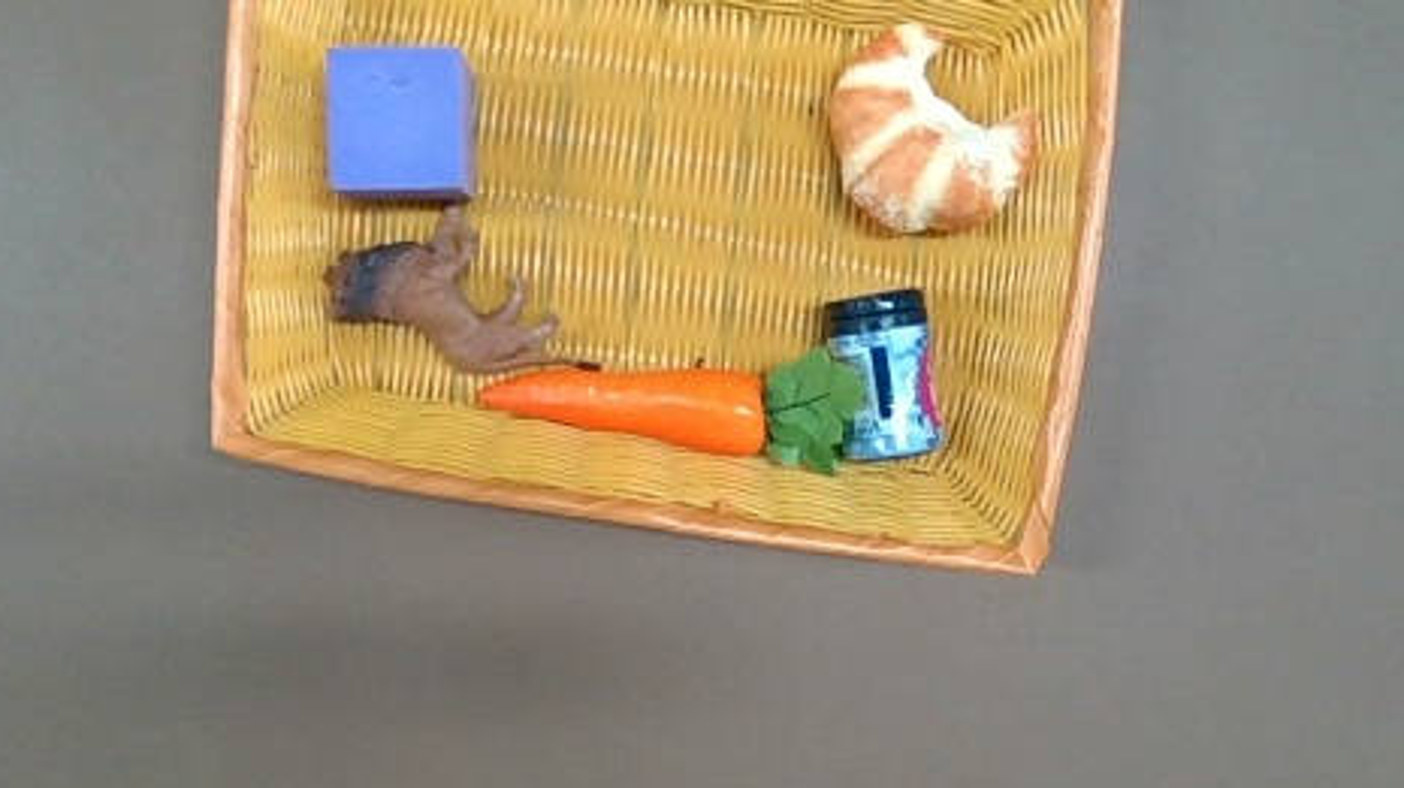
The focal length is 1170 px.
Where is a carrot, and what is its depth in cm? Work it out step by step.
Position in the image: (708, 412)
Endpoints: (505, 412), (765, 412)
Span in the image = 765 - 505 = 260 px
True span: about 13.0 cm
Depth = focal length * true span / span in the image = 1170 * 13.0 / 260 = 58.5 cm
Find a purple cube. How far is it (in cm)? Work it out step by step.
Position in the image: (400, 98)
Endpoints: (400, 46), (400, 197)
Span in the image = 197 - 46 = 151 px
True span: about 6.6 cm
Depth = focal length * true span / span in the image = 1170 * 6.6 / 151 = 51.1 cm
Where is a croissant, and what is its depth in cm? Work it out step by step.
Position in the image: (922, 170)
Endpoints: (843, 76), (1002, 206)
Span in the image = sqrt((1002 - 843)^2 + (206 - 76)^2) = 205 px
True span: about 9.6 cm
Depth = focal length * true span / span in the image = 1170 * 9.6 / 205 = 54.8 cm
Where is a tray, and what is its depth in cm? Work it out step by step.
Position in the image: (656, 22)
Endpoints: (225, 135), (1094, 262)
Span in the image = sqrt((1094 - 225)^2 + (262 - 135)^2) = 878 px
True span: about 39.4 cm
Depth = focal length * true span / span in the image = 1170 * 39.4 / 878 = 52.5 cm
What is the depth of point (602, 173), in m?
0.585
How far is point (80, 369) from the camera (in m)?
0.595
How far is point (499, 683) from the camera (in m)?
0.614
